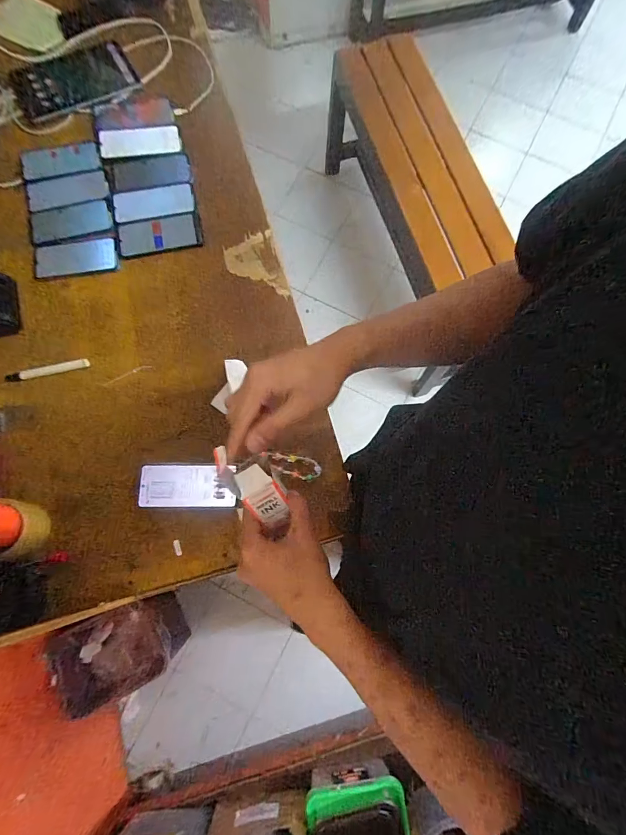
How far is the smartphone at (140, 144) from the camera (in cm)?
81.2
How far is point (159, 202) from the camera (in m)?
0.778
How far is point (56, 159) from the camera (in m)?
0.802
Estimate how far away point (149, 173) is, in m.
0.793
